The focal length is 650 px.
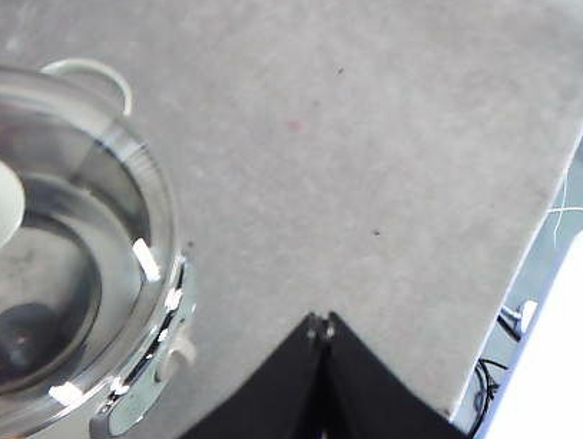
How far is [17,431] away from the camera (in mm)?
336

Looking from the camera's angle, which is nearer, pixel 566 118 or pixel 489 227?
pixel 489 227

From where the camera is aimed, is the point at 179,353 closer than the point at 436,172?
Yes

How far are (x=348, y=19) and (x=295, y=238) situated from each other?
0.905 feet

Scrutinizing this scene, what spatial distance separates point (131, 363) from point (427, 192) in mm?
342

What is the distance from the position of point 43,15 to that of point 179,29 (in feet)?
0.416

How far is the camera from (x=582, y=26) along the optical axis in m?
0.758

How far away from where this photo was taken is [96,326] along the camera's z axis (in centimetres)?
45.6

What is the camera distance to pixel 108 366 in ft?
1.196

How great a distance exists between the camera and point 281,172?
599 millimetres

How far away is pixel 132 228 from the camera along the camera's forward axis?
471 mm

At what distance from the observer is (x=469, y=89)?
2.240 feet

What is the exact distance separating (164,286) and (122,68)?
0.302 meters

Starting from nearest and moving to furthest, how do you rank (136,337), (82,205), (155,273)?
(136,337)
(155,273)
(82,205)

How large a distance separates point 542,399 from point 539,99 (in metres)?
0.327

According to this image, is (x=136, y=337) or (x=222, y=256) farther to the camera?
(x=222, y=256)

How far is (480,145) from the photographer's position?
25.62 inches

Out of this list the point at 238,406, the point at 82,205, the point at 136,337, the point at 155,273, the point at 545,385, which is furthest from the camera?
the point at 545,385

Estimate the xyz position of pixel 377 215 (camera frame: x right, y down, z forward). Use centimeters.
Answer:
(7.9, -0.3, 59.4)

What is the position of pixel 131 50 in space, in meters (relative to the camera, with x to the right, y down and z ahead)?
(-0.154, -0.162, 0.632)

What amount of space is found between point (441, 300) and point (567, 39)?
38.4cm

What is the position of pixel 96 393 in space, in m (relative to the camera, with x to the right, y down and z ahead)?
(-0.104, 0.093, 0.358)

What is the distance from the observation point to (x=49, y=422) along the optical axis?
13.51 inches
